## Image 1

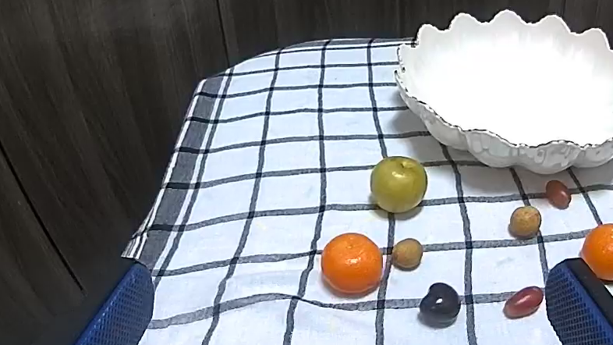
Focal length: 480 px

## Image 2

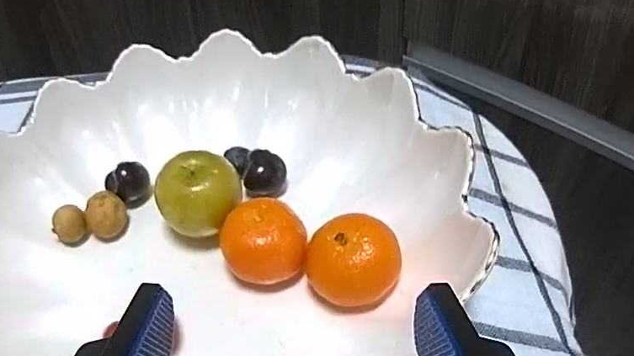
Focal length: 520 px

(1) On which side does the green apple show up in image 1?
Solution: right
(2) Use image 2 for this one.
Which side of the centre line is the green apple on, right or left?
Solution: left
